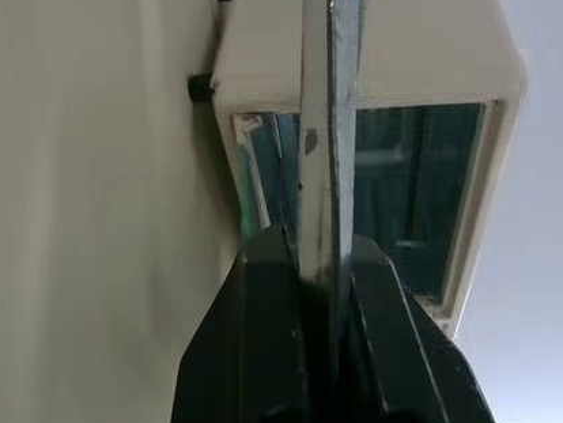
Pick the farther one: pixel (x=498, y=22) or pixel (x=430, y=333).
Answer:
Pixel (x=498, y=22) is further away.
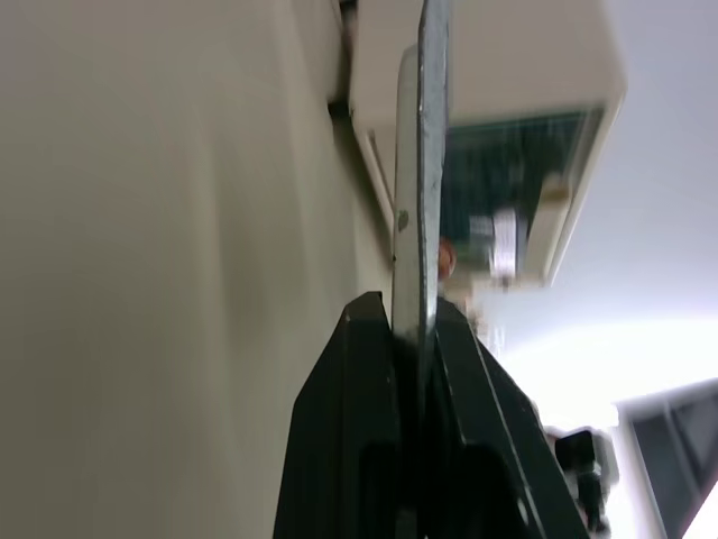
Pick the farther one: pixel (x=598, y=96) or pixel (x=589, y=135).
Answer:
Pixel (x=589, y=135) is further away.
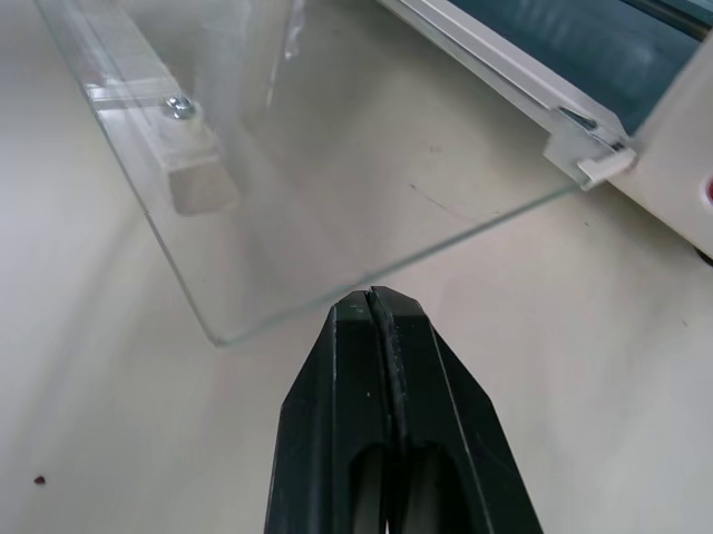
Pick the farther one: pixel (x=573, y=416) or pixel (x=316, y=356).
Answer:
Pixel (x=573, y=416) is further away.
